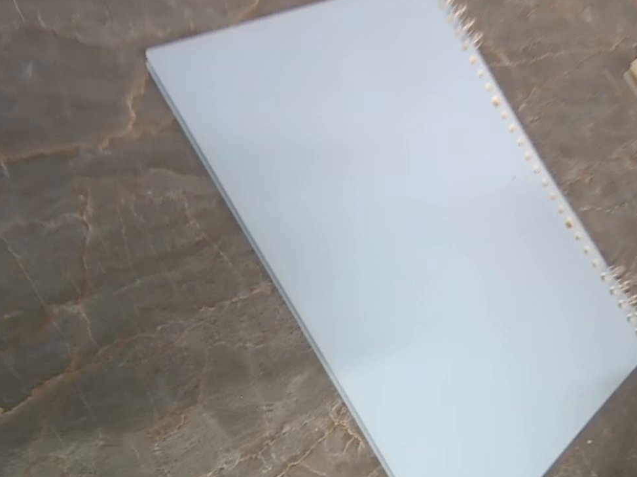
(1) Please tell me how long the light-blue notebook at (x=474, y=328) is. Report lengths in inches. No need to be exact.
Solution: ~11 in
